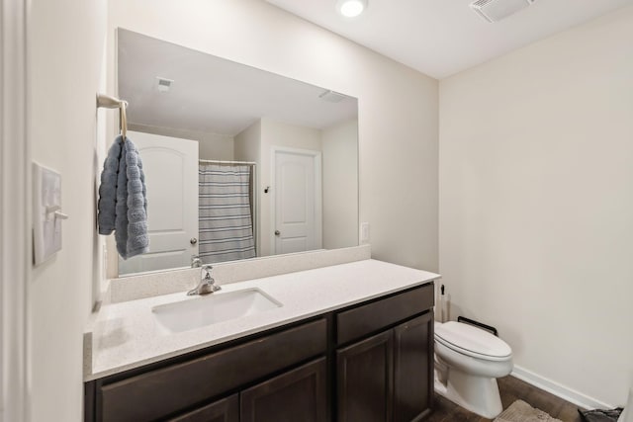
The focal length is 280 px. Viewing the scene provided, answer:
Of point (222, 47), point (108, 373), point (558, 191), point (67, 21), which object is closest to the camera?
point (67, 21)

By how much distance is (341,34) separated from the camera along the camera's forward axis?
1.94 meters

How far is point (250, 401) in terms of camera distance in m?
0.98

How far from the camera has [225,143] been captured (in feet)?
5.09

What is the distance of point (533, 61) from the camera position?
205 cm

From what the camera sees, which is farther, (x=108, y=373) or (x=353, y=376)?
(x=353, y=376)

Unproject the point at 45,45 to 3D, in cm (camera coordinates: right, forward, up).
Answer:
(-39, 41, 24)

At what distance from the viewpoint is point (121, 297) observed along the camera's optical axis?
1.25m

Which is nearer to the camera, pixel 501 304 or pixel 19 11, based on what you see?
pixel 19 11

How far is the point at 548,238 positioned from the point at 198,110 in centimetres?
242

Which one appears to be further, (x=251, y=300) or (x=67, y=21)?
(x=251, y=300)

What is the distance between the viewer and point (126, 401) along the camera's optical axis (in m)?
0.80

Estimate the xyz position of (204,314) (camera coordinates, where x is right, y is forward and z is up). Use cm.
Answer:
(-51, 129, -48)

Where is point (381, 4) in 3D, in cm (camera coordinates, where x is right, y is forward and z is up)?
(38, 168, 123)

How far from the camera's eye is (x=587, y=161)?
1.82 meters

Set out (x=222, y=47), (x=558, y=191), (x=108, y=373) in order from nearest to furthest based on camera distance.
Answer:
(x=108, y=373) → (x=222, y=47) → (x=558, y=191)

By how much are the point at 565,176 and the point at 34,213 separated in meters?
2.56

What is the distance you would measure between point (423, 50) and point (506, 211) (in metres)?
1.39

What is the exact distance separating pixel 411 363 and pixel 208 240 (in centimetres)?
128

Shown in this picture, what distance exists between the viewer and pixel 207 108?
1526 mm

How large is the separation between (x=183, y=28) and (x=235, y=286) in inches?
51.6

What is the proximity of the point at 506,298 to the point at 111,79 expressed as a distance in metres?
2.86

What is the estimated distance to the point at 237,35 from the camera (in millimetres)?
1546
